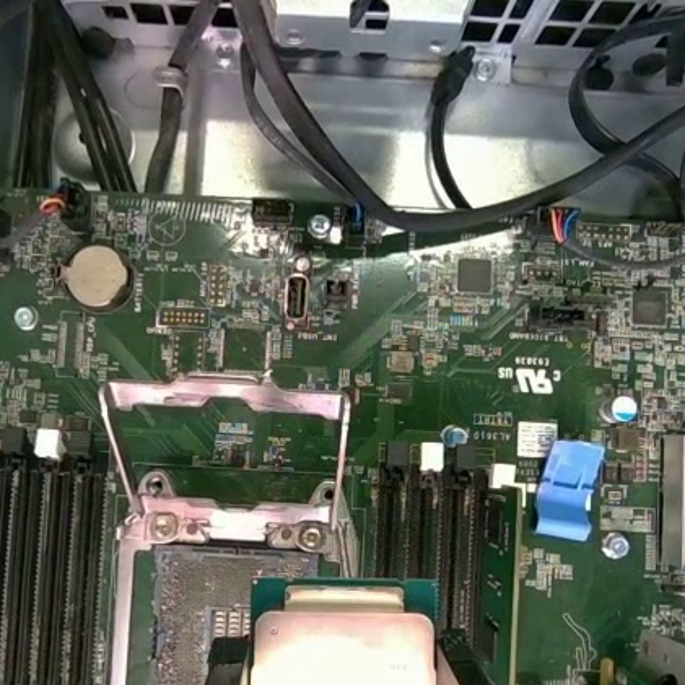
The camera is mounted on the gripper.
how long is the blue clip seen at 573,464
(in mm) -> My estimate is 30mm.
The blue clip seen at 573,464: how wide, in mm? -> About 16mm, judging by the image.
